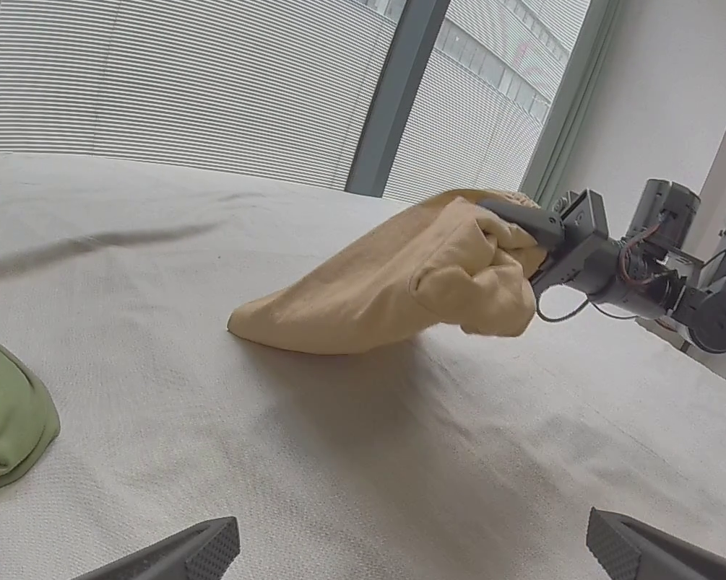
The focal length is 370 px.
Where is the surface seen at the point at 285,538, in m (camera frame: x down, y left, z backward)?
(0.132, 0.045, -0.174)

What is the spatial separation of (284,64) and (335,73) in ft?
0.674

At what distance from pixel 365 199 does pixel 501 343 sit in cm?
96.3

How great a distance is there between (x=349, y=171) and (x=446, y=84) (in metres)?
0.547

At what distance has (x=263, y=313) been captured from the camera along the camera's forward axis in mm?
318

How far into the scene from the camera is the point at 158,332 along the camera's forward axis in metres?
0.301

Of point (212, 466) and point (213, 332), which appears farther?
point (213, 332)

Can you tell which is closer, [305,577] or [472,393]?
[305,577]

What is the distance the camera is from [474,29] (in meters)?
1.371

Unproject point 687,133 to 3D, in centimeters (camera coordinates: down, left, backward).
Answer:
(-84.5, -157.8, -140.1)

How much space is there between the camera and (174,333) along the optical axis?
307 millimetres

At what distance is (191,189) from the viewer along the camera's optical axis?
0.776 metres

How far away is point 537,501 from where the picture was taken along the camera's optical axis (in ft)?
0.778

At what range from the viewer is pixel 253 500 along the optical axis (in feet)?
0.624

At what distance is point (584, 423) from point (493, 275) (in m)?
0.267

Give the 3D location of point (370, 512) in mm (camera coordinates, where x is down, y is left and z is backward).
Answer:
(134, -2, -203)

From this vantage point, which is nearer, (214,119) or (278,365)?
(278,365)

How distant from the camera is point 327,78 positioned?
1.264 metres

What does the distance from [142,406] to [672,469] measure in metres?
0.516

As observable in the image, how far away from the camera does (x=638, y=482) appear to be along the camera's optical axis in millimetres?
277

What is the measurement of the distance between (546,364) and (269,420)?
0.379 m

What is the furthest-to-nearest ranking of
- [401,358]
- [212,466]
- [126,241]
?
[126,241], [401,358], [212,466]

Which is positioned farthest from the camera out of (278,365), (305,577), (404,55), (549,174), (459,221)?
(549,174)
